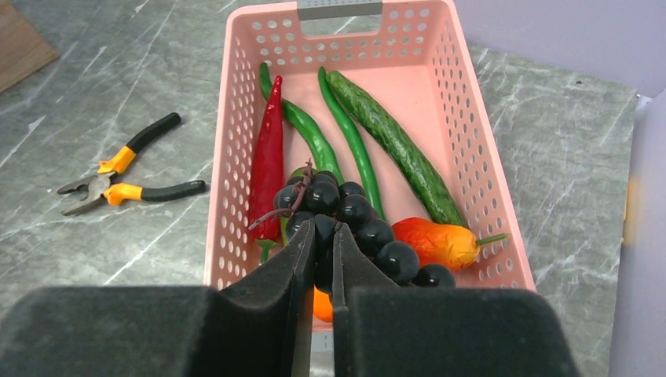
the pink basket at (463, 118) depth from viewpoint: 0.292m
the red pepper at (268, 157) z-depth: 0.314m
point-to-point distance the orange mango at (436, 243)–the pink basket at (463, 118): 0.119m
